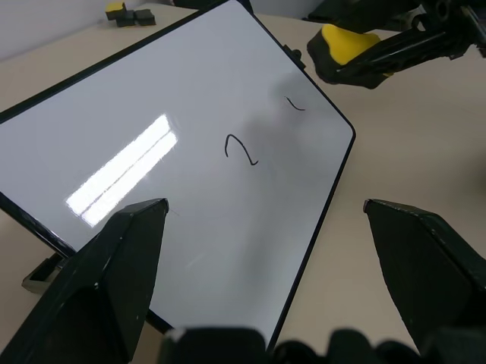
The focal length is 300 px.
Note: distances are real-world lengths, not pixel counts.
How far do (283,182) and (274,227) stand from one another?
1.43 inches

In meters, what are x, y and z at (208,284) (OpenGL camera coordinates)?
(-0.019, -0.054, -0.160)

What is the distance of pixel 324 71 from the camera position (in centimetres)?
20.3

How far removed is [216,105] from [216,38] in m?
0.062

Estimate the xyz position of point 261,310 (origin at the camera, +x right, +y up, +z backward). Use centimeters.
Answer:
(1.1, -7.3, -17.0)

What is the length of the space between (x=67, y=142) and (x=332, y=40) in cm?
16.8

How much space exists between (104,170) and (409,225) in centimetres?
13.6

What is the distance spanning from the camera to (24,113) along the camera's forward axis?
0.457ft

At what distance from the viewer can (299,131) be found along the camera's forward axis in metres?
0.244

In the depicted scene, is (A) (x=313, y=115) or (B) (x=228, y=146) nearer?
(B) (x=228, y=146)

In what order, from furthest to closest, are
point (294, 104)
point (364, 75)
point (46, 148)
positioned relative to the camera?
point (294, 104), point (364, 75), point (46, 148)

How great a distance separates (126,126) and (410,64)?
17.4cm

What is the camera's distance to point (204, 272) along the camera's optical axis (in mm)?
161

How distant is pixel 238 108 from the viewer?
21.6 cm

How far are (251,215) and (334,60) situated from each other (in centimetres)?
11.6

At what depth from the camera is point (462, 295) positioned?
0.199ft

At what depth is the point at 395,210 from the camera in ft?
0.279

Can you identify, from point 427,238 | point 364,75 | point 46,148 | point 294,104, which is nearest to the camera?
point 427,238

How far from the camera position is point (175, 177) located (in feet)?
0.562

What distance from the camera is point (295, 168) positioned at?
22.7cm

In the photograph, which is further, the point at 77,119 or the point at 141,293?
the point at 77,119

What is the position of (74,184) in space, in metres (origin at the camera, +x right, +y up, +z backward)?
(-0.080, -0.001, -0.141)

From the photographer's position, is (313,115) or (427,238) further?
(313,115)
